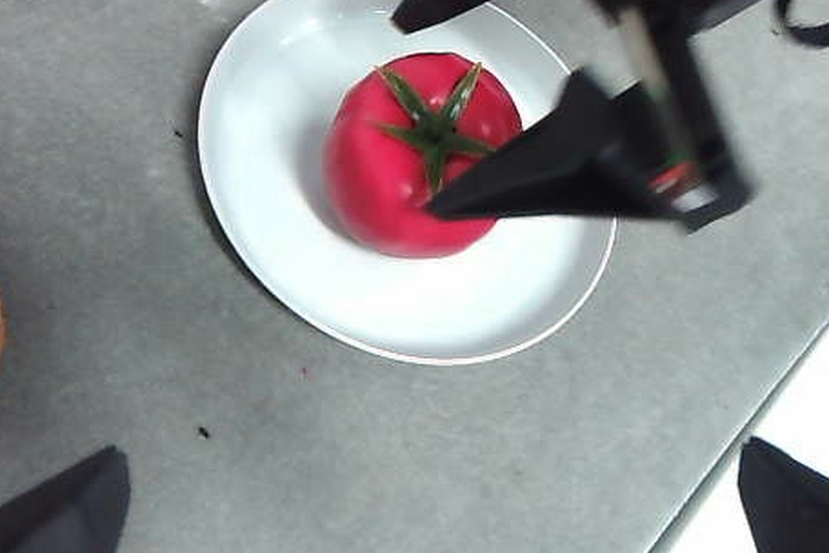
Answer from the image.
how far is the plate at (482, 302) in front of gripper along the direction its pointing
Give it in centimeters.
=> 22.2 cm.
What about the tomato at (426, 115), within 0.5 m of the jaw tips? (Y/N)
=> Y
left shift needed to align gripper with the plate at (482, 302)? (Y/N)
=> N
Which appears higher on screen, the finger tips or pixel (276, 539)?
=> The finger tips.
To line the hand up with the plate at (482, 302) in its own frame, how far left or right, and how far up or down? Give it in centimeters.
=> Right 1.8 cm; down 6.8 cm.
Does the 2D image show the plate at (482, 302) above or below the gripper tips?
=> Above.
